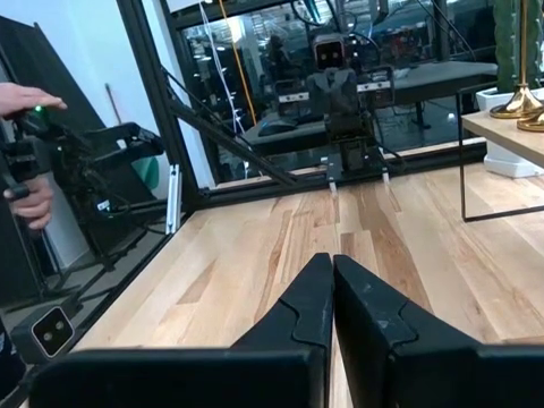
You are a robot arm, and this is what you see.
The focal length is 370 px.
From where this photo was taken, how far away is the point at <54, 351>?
41.7 cm.
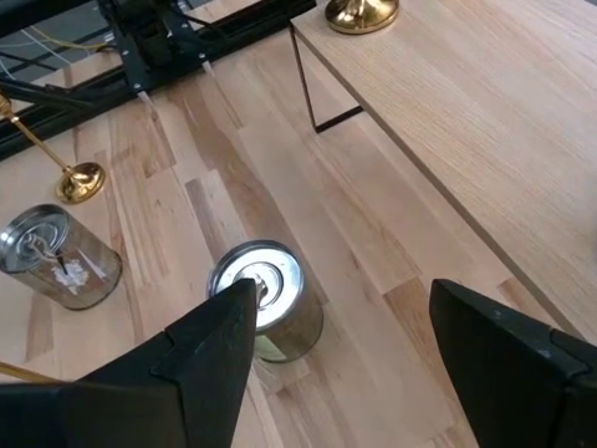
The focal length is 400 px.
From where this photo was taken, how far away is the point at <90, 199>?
53.0 cm.
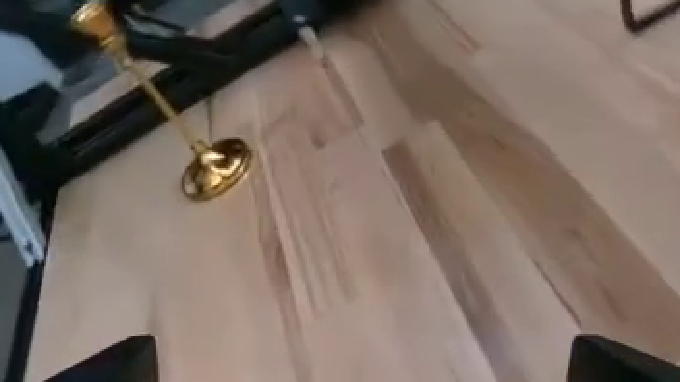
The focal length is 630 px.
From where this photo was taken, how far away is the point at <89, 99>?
76.5 cm.
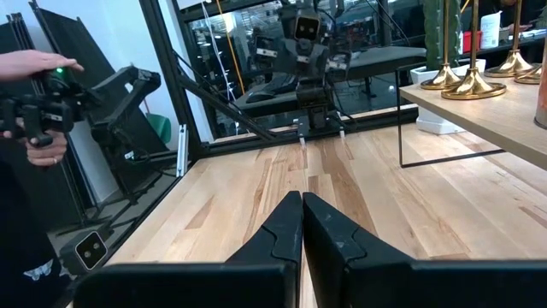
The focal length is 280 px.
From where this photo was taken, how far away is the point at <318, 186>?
51.0 cm.
